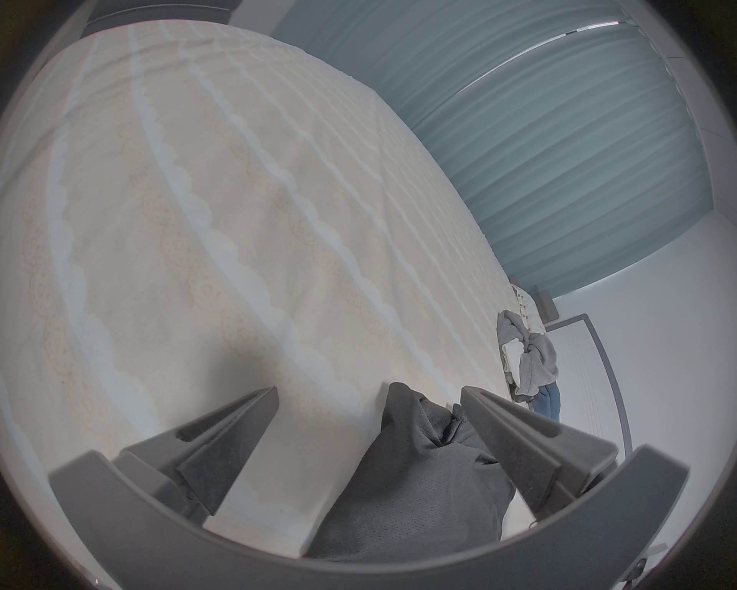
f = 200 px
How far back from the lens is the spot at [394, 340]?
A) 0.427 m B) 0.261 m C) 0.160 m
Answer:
C) 0.160 m
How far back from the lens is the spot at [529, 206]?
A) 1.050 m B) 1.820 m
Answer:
A) 1.050 m
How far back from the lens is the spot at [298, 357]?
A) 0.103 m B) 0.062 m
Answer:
A) 0.103 m
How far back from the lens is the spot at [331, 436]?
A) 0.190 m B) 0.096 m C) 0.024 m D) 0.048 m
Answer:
B) 0.096 m
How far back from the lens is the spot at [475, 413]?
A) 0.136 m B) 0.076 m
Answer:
B) 0.076 m
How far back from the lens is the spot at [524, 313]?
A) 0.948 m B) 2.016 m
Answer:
A) 0.948 m
